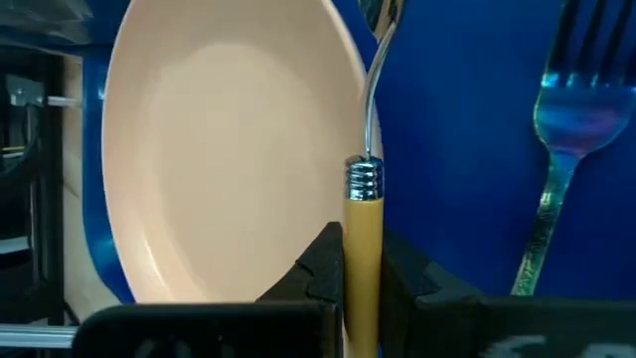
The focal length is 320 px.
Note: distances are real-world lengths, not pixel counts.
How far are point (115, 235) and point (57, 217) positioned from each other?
1.048 feet

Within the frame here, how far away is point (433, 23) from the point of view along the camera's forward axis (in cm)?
13.4

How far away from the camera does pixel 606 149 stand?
0.10 meters

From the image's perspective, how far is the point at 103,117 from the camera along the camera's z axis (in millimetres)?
238

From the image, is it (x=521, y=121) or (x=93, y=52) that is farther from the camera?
(x=93, y=52)

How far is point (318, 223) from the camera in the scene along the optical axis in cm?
16.8

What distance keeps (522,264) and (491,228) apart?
16 mm

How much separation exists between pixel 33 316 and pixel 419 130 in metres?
0.62

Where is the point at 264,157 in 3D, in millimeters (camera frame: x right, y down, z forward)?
(-36, -13, 191)

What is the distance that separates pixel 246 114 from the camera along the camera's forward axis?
0.643 ft

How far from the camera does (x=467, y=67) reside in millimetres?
127

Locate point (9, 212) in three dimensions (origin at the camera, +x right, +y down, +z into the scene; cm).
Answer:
(-51.4, 5.4, 51.7)

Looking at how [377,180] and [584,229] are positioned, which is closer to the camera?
[377,180]

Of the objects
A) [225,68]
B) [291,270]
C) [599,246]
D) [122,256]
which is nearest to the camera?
[291,270]

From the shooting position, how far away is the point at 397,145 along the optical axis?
0.15m

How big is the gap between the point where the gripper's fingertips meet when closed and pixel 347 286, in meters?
0.03

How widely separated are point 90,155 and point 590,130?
0.40m

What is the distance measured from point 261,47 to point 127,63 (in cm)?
11.4

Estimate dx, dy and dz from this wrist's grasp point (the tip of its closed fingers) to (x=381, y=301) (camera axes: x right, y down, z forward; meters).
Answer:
(0.003, 0.011, -0.032)

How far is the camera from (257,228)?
19.9cm

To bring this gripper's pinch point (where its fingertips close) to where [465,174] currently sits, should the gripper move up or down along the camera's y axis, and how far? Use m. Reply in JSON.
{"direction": "up", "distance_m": 0.020}

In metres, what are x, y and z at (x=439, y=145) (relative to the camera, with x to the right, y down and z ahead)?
(0.049, -0.014, 0.136)

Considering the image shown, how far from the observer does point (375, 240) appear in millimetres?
82

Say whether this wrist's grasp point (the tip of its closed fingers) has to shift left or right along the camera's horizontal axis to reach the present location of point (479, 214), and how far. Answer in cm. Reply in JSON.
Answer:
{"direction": "right", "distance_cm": 5.2}

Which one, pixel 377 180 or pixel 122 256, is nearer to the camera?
pixel 377 180

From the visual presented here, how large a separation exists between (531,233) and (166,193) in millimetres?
239

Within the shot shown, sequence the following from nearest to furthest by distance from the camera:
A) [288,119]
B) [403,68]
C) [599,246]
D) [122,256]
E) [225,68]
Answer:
[599,246] → [403,68] → [288,119] → [225,68] → [122,256]
